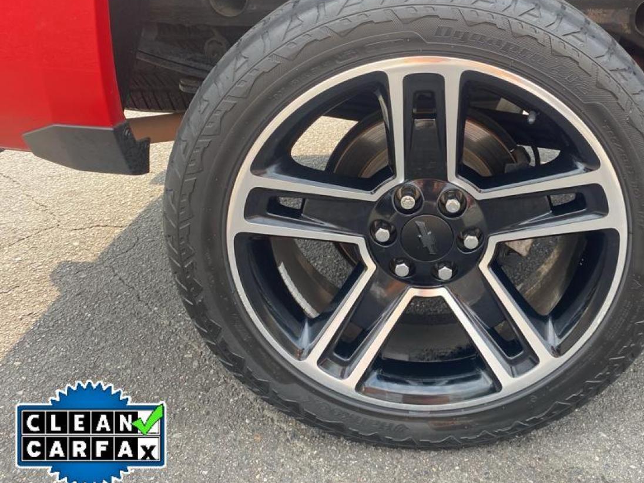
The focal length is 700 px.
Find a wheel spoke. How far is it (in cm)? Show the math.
Location: (545, 183)
Edges: (470, 192), (611, 175)
Size in the image = √((611 - 470)² + (192 - 175)²) = 142 px
Actual size ≈ 22.0 cm
Distance = focal length × actual size / size in the image = 700 × 22.0 / 142 = 108.5 cm
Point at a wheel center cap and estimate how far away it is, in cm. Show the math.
Location: (426, 238)
Edges: (400, 237), (452, 240)
Size in the image = √((452 - 400)² + (240 - 237)²) = 52 px
Actual size ≈ 8.3 cm
Distance = focal length × actual size / size in the image = 700 × 8.3 / 52 = 111.7 cm
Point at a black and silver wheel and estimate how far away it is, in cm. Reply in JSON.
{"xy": [427, 208], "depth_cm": 112.4}
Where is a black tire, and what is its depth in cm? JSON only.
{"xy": [426, 29], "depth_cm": 101.8}
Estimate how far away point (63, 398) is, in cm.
130.0
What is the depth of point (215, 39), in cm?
143.9
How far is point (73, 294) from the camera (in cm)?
157.7
